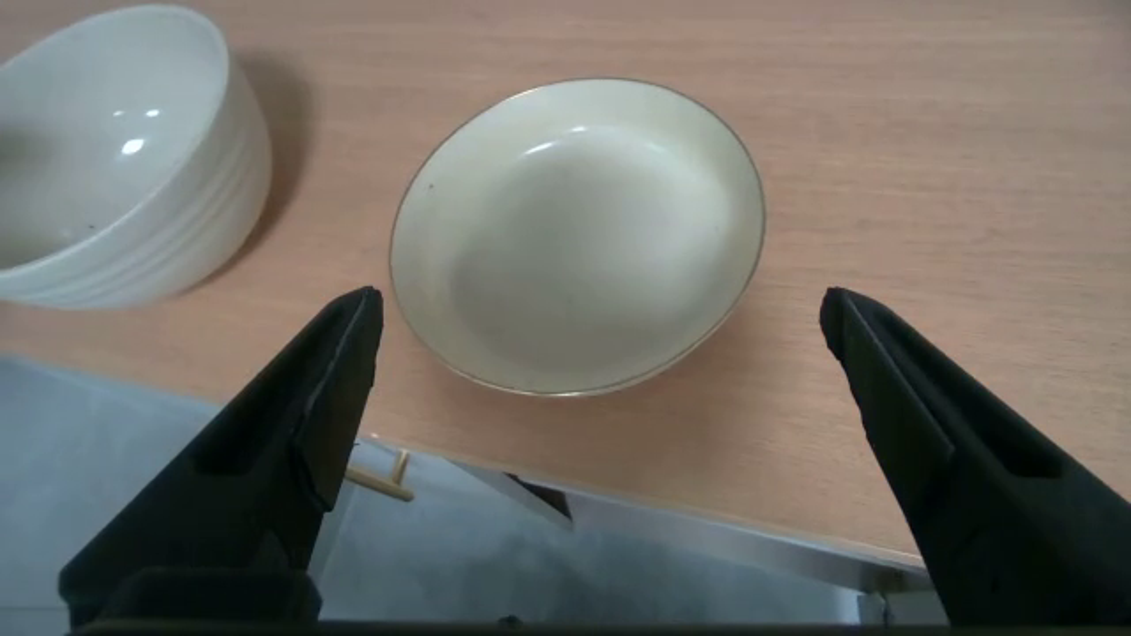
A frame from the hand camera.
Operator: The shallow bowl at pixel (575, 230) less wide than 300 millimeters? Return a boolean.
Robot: true
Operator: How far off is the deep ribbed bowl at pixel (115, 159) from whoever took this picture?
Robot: approx. 291 millimeters
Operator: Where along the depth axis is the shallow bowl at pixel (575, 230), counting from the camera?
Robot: approx. 253 millimeters
